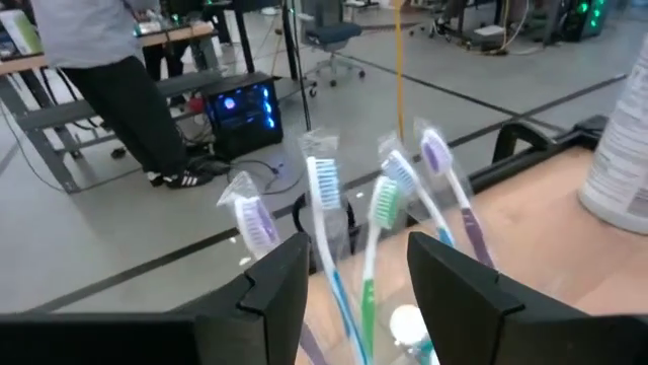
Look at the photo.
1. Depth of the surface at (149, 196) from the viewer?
I'd say 2.09 metres.
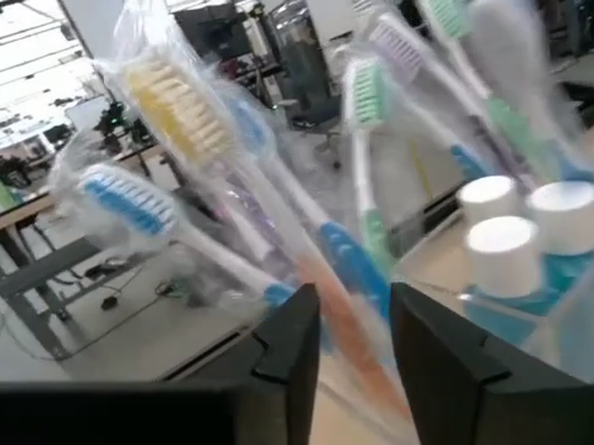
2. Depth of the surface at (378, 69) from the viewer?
I'd say 0.18 metres.
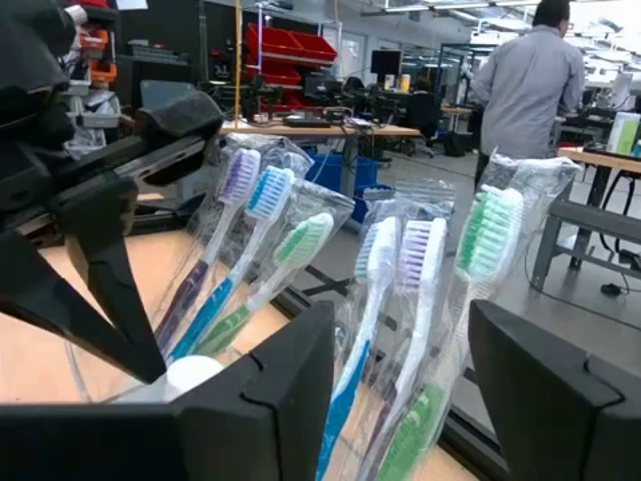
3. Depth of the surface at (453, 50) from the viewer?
I'd say 5.39 metres.
